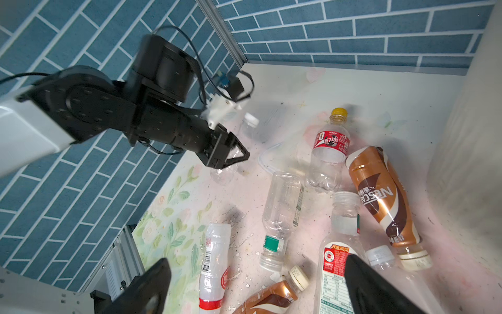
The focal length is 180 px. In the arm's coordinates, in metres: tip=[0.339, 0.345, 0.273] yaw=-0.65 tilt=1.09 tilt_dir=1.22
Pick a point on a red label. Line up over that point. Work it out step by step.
Red label: pixel (330, 139)
Spot straight below the gripper: (325, 273)
Error right in the picture ≈ 0.051 m
Error up in the picture ≈ 0.194 m
Picture right, in the arm's axes = (cos(yaw), sin(yaw)) = (cos(-0.65), sin(-0.65)) = (0.796, -0.605)
Picture up, in the arm's axes = (-sin(yaw), cos(yaw)) = (0.605, 0.796)
Move = error right × picture right + error up × picture up = 0.051 × (0.796, -0.605) + 0.194 × (0.605, 0.796) = (0.158, 0.124) m
New position = tip + move = (0.339, 0.345) + (0.158, 0.124) = (0.497, 0.469) m
Length of the move = √(0.158² + 0.124²) = 0.201 m
Lined up to begin with (within 0.02 m)? 0.201 ≥ 0.02, so no
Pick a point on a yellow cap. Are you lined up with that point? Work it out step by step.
Yellow cap: pixel (340, 111)
Spot straight below the gripper: (325, 273)
Error right in the picture ≈ 0.082 m
Error up in the picture ≈ 0.259 m
Picture right, in the arm's axes = (cos(yaw), sin(yaw)) = (cos(-0.65), sin(-0.65)) = (0.796, -0.605)
Picture up, in the arm's axes = (-sin(yaw), cos(yaw)) = (0.605, 0.796)
Move = error right × picture right + error up × picture up = 0.082 × (0.796, -0.605) + 0.259 × (0.605, 0.796) = (0.222, 0.157) m
New position = tip + move = (0.339, 0.345) + (0.222, 0.157) = (0.561, 0.502) m
Length of the move = √(0.222² + 0.157²) = 0.272 m
Lined up (within 0.02 m)? 0.272 ≥ 0.02, so no
